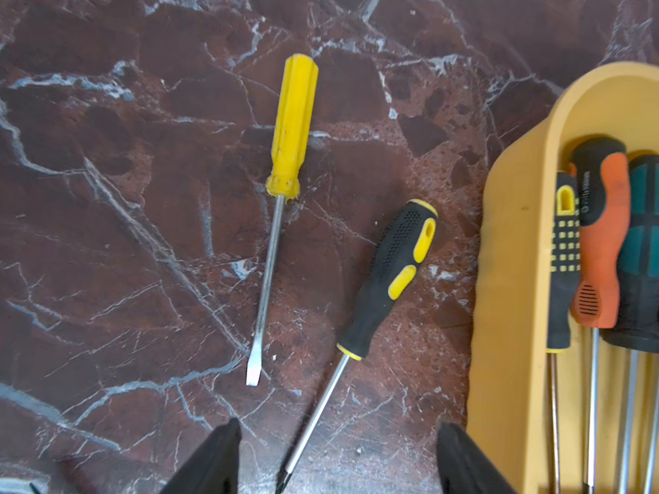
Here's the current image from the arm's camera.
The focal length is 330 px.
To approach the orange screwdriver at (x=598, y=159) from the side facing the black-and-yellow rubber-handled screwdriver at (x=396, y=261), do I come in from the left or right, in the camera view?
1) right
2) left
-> 2
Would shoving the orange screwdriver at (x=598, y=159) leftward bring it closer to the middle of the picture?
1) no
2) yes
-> 2
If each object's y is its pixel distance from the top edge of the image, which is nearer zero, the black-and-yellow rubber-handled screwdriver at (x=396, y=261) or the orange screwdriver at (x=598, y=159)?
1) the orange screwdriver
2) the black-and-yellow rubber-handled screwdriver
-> 1
